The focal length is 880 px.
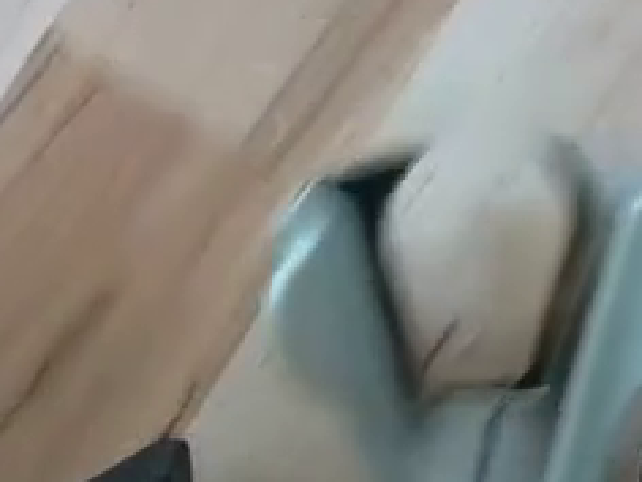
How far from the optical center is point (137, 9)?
122mm

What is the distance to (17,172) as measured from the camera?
4.66 inches

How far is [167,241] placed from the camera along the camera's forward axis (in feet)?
0.385

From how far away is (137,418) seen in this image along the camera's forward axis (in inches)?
4.46

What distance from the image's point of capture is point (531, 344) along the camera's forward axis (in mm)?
116

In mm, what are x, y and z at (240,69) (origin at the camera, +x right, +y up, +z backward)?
(-11, 23, -121)

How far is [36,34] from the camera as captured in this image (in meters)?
0.121

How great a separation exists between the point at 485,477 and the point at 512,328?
0.068ft

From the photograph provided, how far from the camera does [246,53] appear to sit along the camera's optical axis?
12.2 cm

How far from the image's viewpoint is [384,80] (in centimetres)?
12.2

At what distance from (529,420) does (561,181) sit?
0.109ft

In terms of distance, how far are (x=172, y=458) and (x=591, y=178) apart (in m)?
0.067

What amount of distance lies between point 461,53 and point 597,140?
22 mm

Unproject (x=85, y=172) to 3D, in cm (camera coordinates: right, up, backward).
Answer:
(-3.1, 0.9, -11.8)

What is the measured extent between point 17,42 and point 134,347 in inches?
1.71

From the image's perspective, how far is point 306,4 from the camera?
0.123m

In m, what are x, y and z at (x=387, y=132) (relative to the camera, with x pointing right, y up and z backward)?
(0.009, 0.014, -0.120)
